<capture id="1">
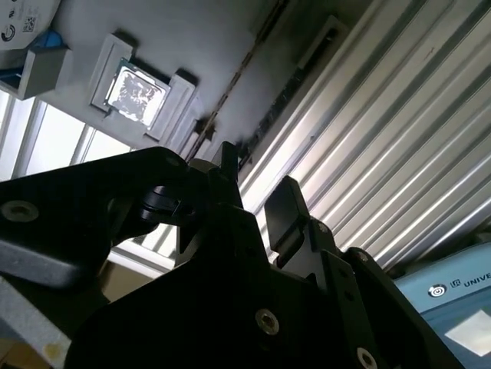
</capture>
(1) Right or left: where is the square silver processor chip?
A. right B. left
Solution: B. left
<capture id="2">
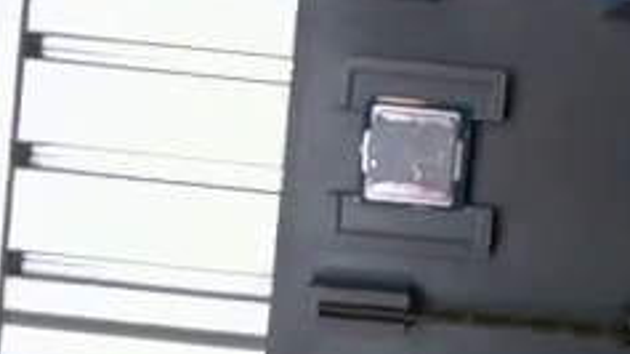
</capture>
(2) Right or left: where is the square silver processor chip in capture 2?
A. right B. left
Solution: A. right
